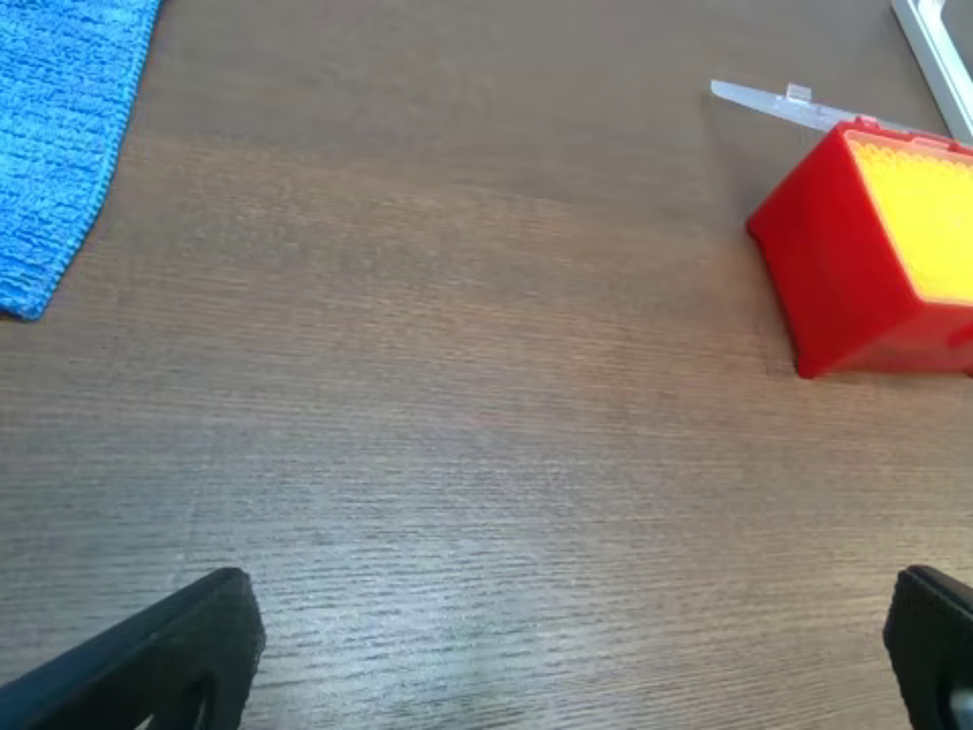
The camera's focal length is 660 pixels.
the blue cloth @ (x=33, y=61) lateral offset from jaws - 17.0 cm to the left
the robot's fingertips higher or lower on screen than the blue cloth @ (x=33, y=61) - lower
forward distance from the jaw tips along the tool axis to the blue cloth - 13.9 cm
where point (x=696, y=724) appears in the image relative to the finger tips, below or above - below
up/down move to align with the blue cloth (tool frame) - 6.9 cm up
